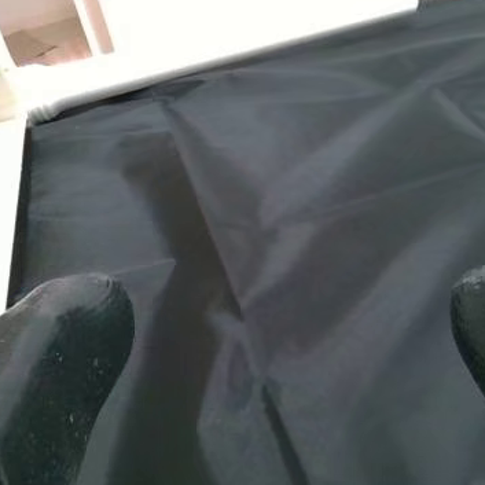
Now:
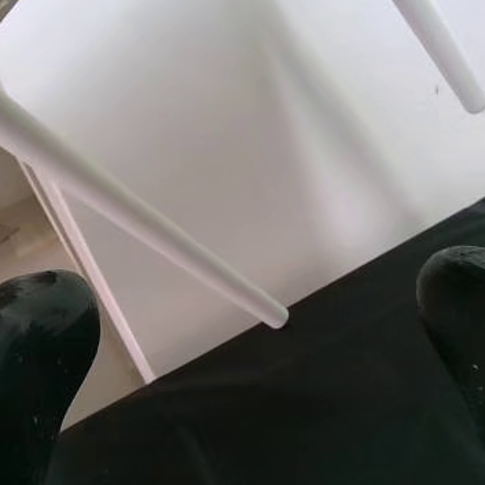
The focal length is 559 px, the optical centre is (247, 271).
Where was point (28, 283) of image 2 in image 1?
on the gripper
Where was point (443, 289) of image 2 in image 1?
on the gripper
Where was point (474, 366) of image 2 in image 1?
on the gripper
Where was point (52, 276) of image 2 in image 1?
on the gripper
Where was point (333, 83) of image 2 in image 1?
out of view
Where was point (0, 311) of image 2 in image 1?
on the gripper
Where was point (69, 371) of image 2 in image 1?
on the gripper
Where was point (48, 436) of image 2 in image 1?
on the gripper
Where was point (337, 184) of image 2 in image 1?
out of view
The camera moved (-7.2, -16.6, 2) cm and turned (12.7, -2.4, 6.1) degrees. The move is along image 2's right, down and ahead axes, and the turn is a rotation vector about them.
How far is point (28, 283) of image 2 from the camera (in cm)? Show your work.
Match in image 1: it moves with the camera, so can't triangulate
Depth: about 8.7 cm
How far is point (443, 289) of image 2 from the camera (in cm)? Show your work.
Match in image 1: it moves with the camera, so can't triangulate
Depth: about 9.5 cm
